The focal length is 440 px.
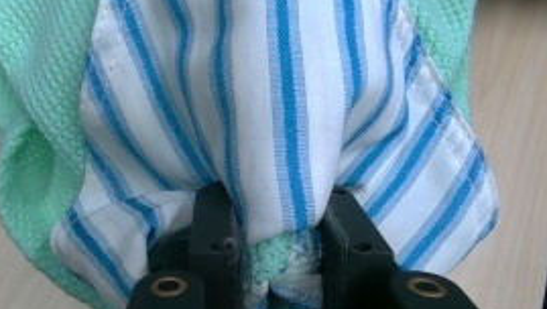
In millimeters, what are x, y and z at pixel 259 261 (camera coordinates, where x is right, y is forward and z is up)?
(-3, 85, -21)

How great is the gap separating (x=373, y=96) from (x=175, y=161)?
0.04m

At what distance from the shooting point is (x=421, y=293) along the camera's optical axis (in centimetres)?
7.0

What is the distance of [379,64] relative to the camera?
0.09m

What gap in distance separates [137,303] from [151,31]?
55 mm

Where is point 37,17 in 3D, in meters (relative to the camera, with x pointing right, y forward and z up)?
(-0.052, 0.095, 0.030)

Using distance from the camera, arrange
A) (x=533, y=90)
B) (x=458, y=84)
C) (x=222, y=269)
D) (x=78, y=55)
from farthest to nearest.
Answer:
(x=533, y=90), (x=458, y=84), (x=78, y=55), (x=222, y=269)

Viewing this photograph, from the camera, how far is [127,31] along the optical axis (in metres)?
0.09

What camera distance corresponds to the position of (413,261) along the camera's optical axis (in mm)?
100

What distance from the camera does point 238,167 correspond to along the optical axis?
0.08 m

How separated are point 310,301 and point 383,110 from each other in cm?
4.2

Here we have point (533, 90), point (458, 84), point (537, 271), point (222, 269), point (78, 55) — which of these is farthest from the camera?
point (533, 90)

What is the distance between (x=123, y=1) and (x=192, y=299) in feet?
0.20

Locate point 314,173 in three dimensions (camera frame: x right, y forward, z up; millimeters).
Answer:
(7, 84, -4)

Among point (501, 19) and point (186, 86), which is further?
point (501, 19)

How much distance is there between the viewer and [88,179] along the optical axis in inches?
3.69

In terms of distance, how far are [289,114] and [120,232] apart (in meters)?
0.04

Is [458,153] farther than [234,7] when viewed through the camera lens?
Yes

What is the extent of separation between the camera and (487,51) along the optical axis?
355mm

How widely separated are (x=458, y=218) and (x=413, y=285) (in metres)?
0.04

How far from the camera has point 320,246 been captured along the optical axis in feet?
0.29

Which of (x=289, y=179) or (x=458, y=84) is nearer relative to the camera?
(x=289, y=179)

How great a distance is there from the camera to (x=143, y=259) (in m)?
0.09
